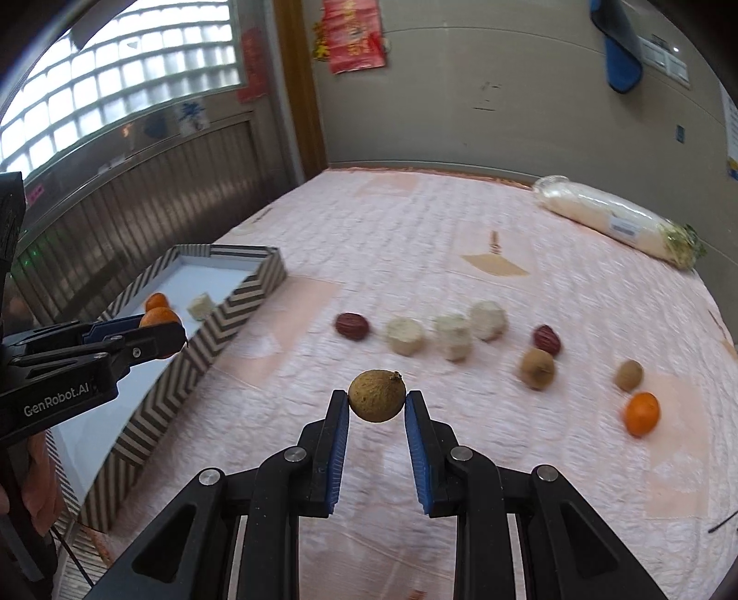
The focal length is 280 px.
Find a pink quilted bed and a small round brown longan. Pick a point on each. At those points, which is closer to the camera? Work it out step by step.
Pink quilted bed: at (415, 240), depth ≈ 32.7 cm
Small round brown longan: at (377, 396), depth ≈ 11.4 cm
Comparison: 11.4 < 32.7
Closer to the camera: small round brown longan
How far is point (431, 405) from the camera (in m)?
0.177
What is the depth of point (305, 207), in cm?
45.7
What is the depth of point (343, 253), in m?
0.321
